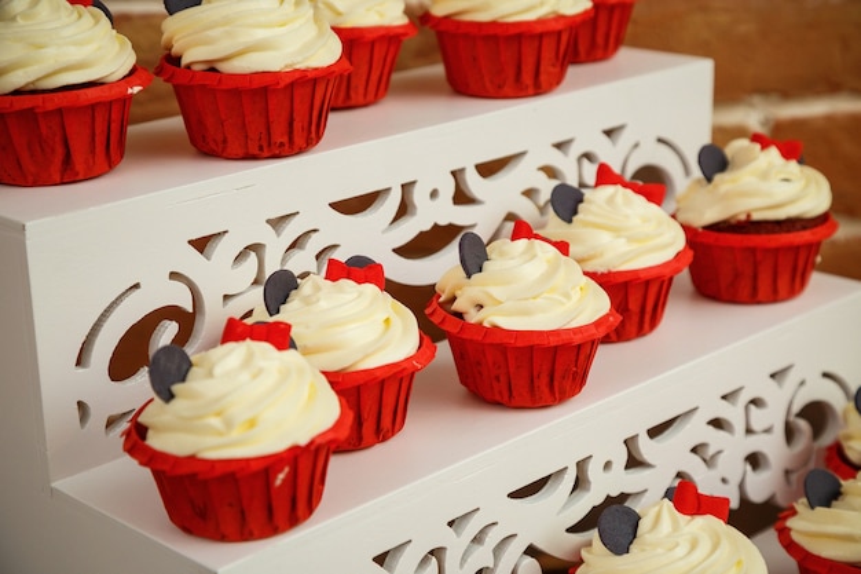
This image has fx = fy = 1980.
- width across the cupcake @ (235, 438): 6 cm
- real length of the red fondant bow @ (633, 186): 3 cm
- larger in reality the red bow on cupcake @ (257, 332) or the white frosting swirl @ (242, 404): the white frosting swirl
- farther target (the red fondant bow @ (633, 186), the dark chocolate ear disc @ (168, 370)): the red fondant bow
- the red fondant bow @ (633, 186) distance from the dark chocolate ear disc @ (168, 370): 25 cm
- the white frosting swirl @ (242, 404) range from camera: 62 cm
